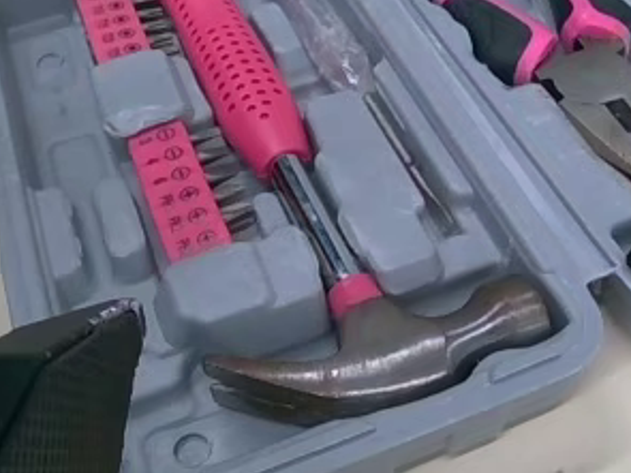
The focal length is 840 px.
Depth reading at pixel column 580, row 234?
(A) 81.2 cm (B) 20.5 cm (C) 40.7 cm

(B)

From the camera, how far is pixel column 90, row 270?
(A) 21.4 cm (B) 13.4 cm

(A)

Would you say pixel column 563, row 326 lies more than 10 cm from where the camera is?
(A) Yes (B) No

(A)

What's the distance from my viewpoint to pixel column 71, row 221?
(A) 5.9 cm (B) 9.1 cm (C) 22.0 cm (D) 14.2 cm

(C)

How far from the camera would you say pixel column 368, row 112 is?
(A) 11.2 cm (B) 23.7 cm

(B)

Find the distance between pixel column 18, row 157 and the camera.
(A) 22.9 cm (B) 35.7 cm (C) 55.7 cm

(A)

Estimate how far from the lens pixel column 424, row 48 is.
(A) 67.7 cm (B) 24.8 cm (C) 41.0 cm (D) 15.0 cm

(B)

